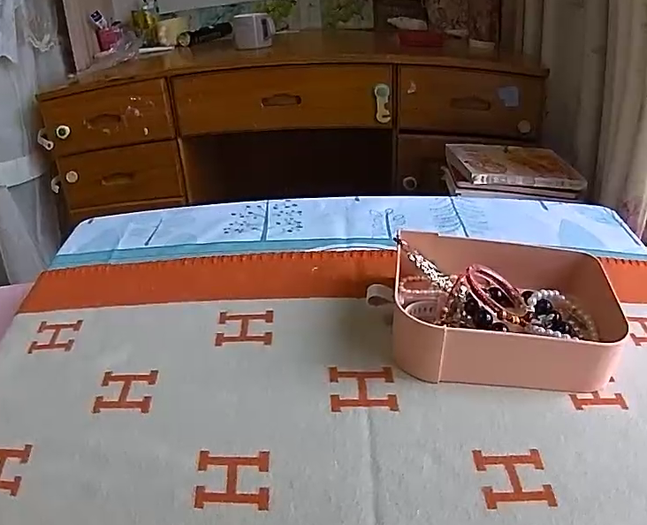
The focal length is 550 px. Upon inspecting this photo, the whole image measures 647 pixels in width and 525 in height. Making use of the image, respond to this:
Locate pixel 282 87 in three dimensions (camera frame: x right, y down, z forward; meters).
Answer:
(-0.086, -0.398, 1.183)

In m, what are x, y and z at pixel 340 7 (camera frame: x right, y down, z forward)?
(0.062, -0.807, 1.570)

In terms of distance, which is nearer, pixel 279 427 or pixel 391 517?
pixel 391 517

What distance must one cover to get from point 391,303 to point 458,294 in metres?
0.052

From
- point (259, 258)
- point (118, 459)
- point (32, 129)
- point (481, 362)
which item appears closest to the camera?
point (118, 459)

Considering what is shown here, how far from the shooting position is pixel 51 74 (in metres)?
1.343

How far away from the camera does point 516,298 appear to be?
16.88 inches

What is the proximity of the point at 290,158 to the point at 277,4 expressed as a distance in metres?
0.507

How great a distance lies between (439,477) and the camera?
30.2 centimetres

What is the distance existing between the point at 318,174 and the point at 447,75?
0.593 metres

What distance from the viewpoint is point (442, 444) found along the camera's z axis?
325mm

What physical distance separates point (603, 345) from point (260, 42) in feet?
3.774

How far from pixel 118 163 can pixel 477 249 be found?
1.065m

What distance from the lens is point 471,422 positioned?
0.340m

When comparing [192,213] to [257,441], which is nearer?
[257,441]

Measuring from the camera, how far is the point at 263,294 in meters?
0.473

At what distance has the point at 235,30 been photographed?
1.253m

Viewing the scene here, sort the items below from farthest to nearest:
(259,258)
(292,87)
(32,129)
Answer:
(32,129), (292,87), (259,258)

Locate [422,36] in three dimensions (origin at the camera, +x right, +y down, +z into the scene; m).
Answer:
(0.249, -0.588, 1.294)

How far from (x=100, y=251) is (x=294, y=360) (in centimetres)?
29.5

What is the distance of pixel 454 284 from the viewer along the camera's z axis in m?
0.406

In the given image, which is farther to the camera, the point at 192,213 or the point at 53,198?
the point at 53,198

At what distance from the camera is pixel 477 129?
1205mm
